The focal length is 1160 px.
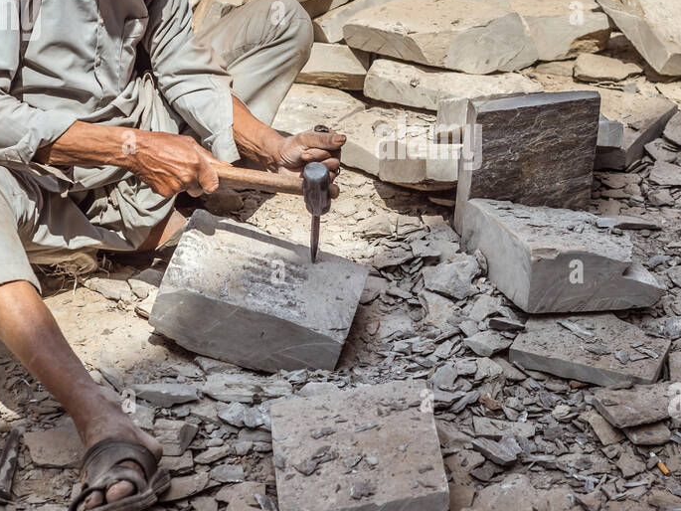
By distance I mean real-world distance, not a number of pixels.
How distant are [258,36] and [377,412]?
1.60m

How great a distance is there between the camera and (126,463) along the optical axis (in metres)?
2.76

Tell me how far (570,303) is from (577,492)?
0.68 m

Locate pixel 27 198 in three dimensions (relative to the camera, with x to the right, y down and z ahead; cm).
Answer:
(-89, -17, 337)

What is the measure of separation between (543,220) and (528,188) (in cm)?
28

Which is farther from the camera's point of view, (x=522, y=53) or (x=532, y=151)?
(x=522, y=53)

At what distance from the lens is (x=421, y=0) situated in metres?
4.77

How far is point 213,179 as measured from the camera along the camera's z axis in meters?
3.32

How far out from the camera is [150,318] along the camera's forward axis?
3387 millimetres

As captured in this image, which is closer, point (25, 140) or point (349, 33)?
point (25, 140)

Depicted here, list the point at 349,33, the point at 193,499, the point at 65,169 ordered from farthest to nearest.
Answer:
the point at 349,33 → the point at 65,169 → the point at 193,499

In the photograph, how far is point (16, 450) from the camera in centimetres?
305

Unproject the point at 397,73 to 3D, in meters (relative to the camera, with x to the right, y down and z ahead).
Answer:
(0.22, -0.72, 4.53)

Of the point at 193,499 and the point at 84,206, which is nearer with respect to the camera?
the point at 193,499

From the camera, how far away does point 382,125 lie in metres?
4.40

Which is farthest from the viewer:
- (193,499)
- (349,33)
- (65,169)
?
(349,33)

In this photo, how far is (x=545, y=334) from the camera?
3377 millimetres

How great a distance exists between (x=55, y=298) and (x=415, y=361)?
115cm

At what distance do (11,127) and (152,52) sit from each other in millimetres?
719

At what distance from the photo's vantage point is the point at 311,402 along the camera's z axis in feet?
10.1

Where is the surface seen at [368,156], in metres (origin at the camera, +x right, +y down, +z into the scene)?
(0.10, -0.36, 4.21)

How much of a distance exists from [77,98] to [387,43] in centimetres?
147

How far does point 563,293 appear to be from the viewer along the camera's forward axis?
340 centimetres
